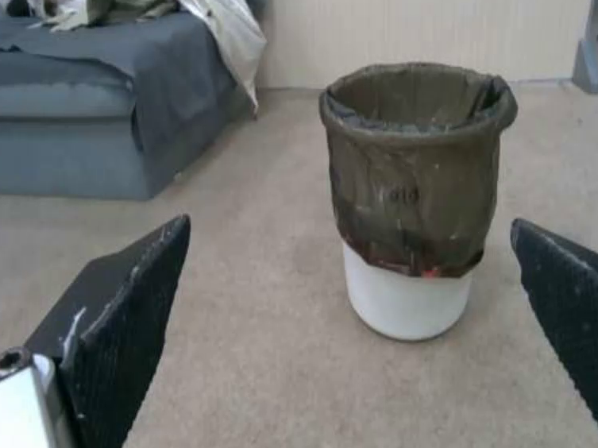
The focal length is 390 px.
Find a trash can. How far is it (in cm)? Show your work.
Position in the image: (400, 238)
Edges: (330, 180), (491, 217)
Size in pixels = √((491 - 330)² + (217 - 180)²) = 165 px
True size ≈ 21.3 cm
Distance from the camera = focal length × true size / size in pixels = 390 × 21.3 / 165 = 50.3 cm
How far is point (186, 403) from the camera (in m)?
0.504
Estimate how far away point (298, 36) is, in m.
1.462
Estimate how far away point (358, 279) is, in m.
0.566
